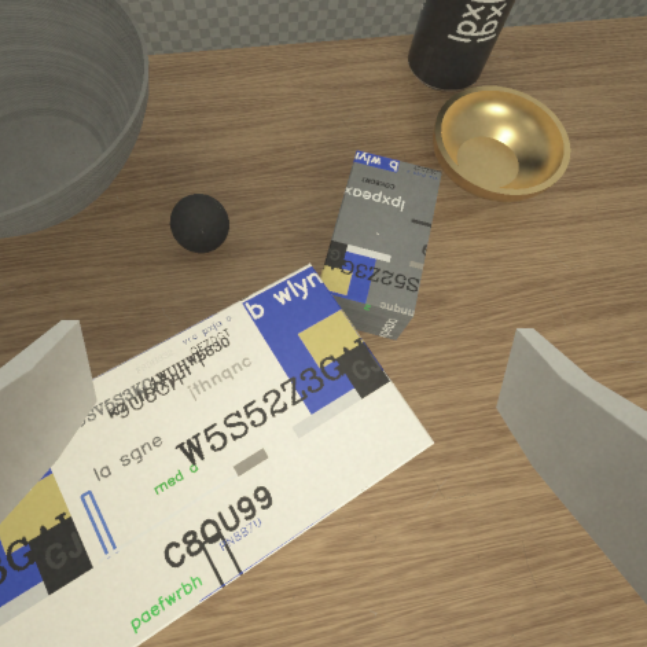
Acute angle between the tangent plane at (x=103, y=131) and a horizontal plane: 47 deg
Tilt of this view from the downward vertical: 22 deg
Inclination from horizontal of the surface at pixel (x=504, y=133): 28 deg
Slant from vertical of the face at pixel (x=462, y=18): 0 deg
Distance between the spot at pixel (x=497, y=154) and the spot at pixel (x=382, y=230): 13cm
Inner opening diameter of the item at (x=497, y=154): 8cm
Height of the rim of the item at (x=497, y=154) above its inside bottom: 2cm
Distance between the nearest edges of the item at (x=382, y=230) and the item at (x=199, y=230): 6cm
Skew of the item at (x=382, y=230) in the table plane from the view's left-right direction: 76 deg
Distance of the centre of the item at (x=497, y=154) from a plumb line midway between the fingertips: 22cm
